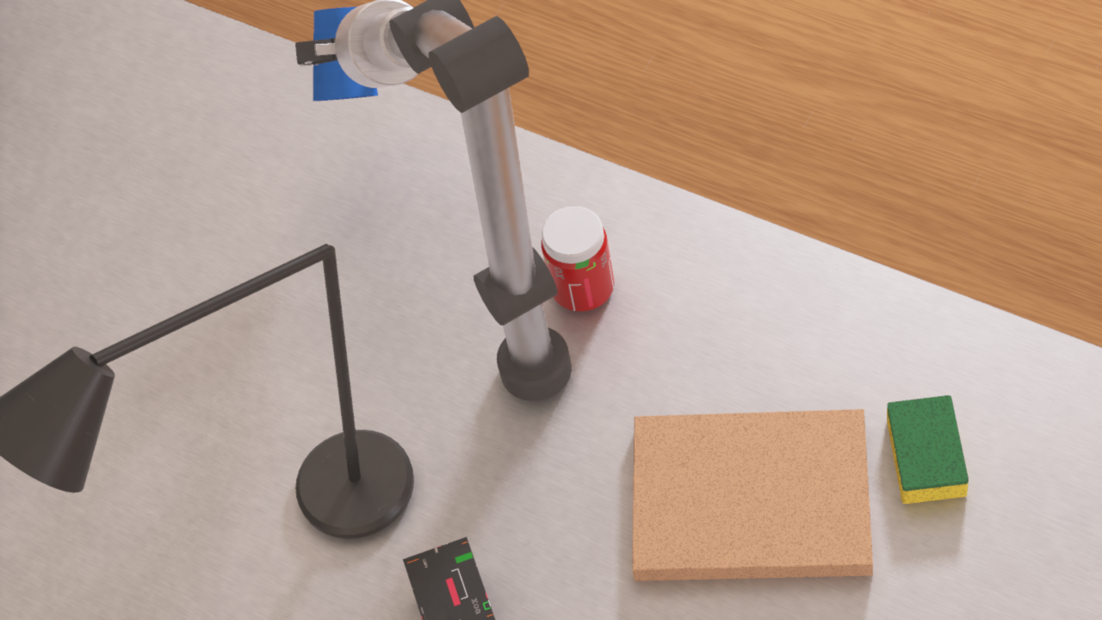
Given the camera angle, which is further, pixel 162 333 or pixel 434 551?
pixel 434 551

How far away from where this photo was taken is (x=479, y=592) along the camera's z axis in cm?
187.9

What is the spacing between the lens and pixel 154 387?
2.14m

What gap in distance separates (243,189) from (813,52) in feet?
3.86

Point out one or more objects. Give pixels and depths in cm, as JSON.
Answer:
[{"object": "sponge", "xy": [927, 449], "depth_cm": 195.2}]

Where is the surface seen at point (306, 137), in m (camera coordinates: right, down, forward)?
(-0.271, -0.191, 2.293)

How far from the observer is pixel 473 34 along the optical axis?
1.62m

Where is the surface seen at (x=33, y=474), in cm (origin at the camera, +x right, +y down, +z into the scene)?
(-39.8, 12.6, 159.2)

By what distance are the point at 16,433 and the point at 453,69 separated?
1.437 feet

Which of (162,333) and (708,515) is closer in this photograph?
(162,333)

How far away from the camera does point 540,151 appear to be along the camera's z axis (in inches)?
88.27

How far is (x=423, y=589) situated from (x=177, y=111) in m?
0.72

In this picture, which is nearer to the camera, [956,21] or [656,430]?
[656,430]

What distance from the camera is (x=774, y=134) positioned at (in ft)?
10.07

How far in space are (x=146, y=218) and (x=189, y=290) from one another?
0.377 feet

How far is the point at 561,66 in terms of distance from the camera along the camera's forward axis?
3.19 meters

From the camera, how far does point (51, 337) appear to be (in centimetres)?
218.6

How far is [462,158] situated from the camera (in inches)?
88.60
